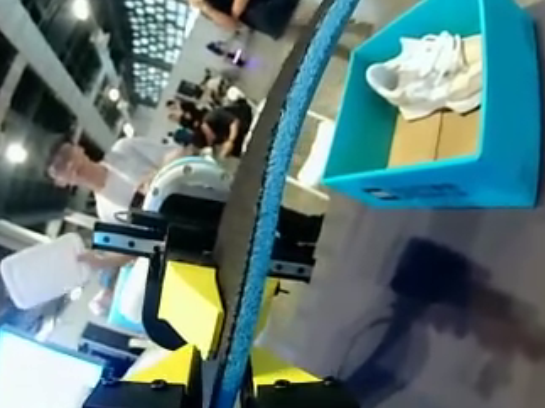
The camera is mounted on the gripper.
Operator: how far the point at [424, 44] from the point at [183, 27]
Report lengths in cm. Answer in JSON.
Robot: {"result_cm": 750.6}
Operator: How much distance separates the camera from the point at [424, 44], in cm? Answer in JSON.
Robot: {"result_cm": 49.7}
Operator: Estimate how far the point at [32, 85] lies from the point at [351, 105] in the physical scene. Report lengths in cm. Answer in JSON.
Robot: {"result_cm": 668.2}
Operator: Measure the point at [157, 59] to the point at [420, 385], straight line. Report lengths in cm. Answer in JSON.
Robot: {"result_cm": 807.7}
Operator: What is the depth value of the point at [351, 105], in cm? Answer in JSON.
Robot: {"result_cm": 67.2}
